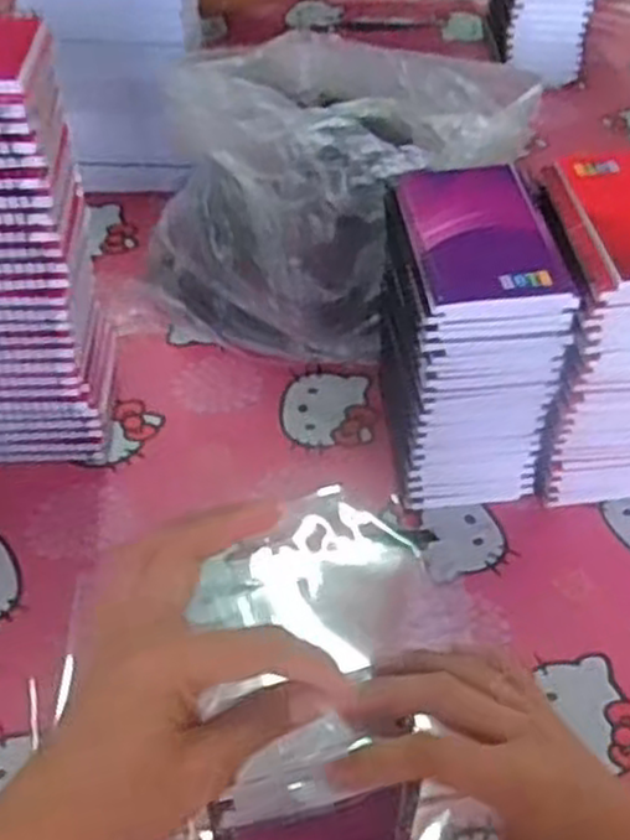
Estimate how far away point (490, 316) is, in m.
0.595
